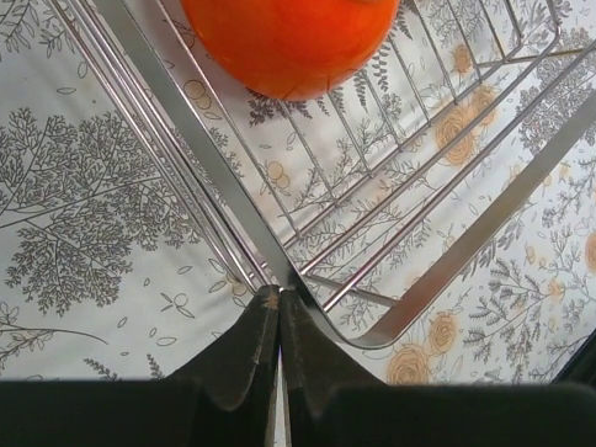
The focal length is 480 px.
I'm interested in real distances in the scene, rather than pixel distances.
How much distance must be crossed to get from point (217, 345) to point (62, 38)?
177 mm

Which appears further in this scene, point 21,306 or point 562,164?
point 562,164

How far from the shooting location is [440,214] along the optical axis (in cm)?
34.0

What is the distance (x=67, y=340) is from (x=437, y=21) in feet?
1.010

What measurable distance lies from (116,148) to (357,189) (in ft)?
0.467

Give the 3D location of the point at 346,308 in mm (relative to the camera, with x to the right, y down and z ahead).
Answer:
(29, 51, 292)

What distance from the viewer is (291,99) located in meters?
0.230

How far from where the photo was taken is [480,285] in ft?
1.190

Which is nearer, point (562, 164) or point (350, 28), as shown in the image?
point (350, 28)

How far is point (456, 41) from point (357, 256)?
179mm

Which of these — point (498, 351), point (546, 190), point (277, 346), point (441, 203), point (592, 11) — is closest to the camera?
point (277, 346)

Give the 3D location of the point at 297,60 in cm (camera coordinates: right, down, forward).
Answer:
(0.0, -6.6, 20.0)

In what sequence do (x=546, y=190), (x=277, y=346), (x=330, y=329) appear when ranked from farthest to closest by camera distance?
(x=546, y=190), (x=330, y=329), (x=277, y=346)

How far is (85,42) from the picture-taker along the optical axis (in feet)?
0.700

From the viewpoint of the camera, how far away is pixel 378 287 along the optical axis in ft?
1.007

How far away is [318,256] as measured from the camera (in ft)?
0.909

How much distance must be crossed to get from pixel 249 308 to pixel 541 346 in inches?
14.46

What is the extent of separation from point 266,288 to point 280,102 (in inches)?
6.00

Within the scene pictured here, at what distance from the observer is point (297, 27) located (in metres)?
0.189

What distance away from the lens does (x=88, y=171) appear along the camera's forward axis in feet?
0.699

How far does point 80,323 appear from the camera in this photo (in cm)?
20.9

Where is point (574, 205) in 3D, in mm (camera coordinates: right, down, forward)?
(248, -16, 438)

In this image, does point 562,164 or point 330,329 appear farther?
point 562,164
